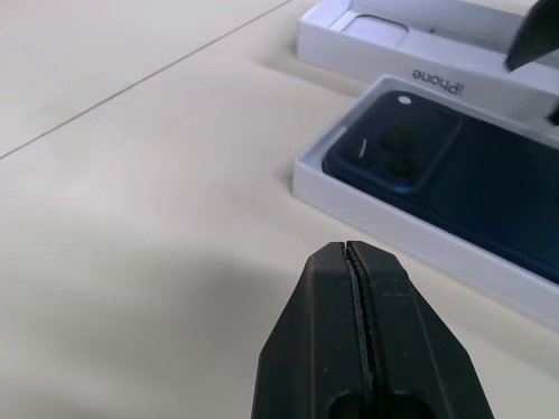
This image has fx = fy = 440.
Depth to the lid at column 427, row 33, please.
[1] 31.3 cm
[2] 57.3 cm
[1] 31.3 cm

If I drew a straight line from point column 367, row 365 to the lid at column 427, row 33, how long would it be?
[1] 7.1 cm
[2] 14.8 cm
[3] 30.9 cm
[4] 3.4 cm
[3] 30.9 cm

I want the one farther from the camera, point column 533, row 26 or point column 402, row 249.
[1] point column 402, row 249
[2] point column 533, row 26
[2] point column 533, row 26

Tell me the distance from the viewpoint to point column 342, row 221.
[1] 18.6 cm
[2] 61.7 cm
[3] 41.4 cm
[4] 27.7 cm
[1] 18.6 cm

